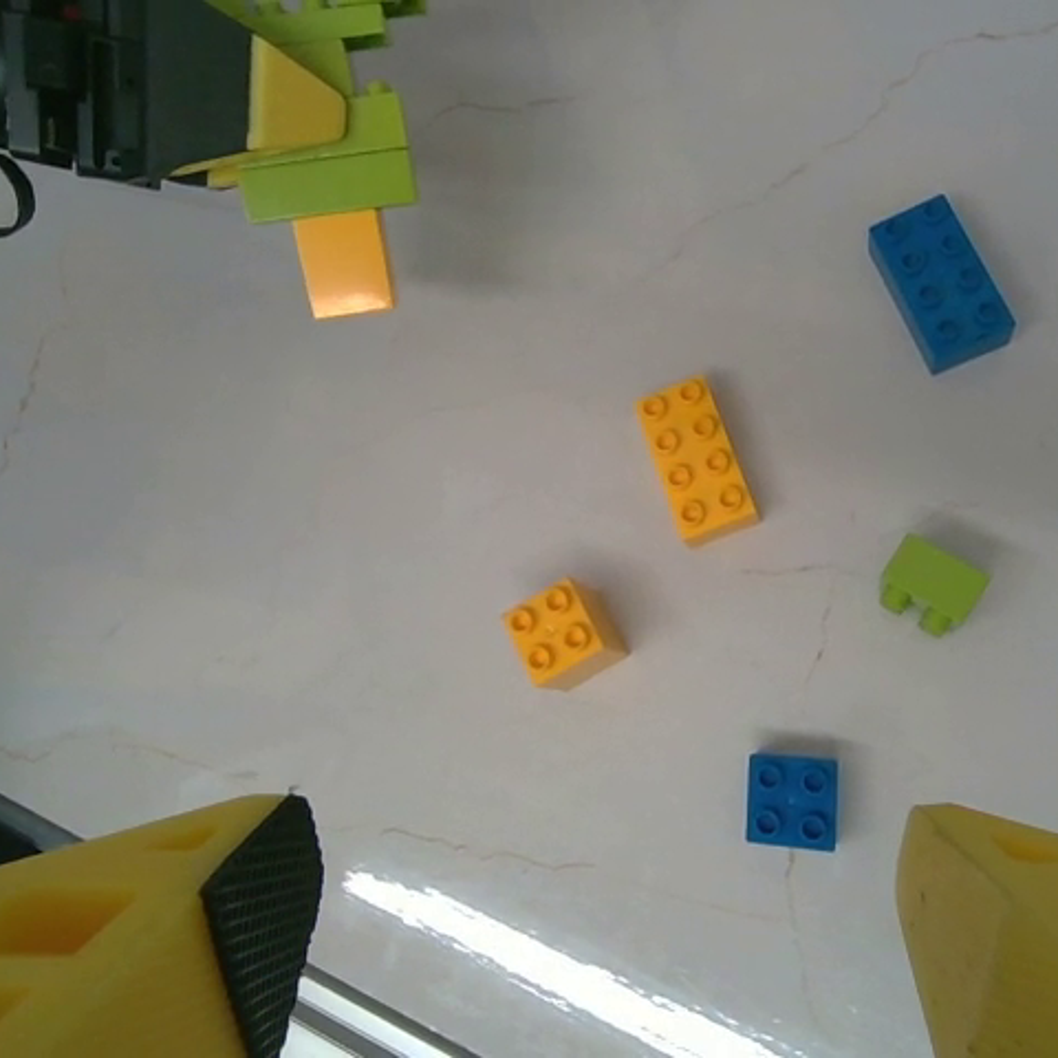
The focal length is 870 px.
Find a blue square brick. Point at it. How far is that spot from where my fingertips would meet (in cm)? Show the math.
Where the fingertips would meet: pixel (605, 838), depth ≈ 9.4 cm
Blue square brick: pixel (790, 799), depth ≈ 31.0 cm
Forward = object depth − fingertip depth = 31.0 − 9.4 = 21.6 cm
Right of the fingertips ≈ 6.9 cm
Down from the fingertips ≈ 6.3 cm
Distance = √(forward² + right² + down²) = √(21.6² + 6.9² + 6.3²) = 23.5 cm
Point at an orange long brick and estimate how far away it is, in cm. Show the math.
Position in the image: (693, 459)
Opposite edges: (666, 387), (723, 533)
Size in the image = √((723 − 666)² + (533 − 387)²) = 157 px
Actual size ≈ 6.6 cm
Distance = focal length × actual size / size in the image = 870 × 6.6 / 157 = 36.6 cm
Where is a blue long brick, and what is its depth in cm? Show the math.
Position in the image: (942, 281)
Opposite edges: (903, 209), (976, 355)
Size in the image = √((976 − 903)² + (355 − 209)²) = 163 px
Actual size ≈ 6.7 cm
Distance = focal length × actual size / size in the image = 870 × 6.7 / 163 = 35.8 cm
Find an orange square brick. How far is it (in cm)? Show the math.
Position in the image: (563, 633)
Opposite edges: (540, 593), (585, 677)
Size in the image = √((585 − 540)² + (677 − 593)²) = 95 px
Actual size ≈ 3.7 cm
Distance = focal length × actual size / size in the image = 870 × 3.7 / 95 = 33.9 cm
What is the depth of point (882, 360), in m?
0.35
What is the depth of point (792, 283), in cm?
37.3
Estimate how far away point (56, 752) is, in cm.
43.3
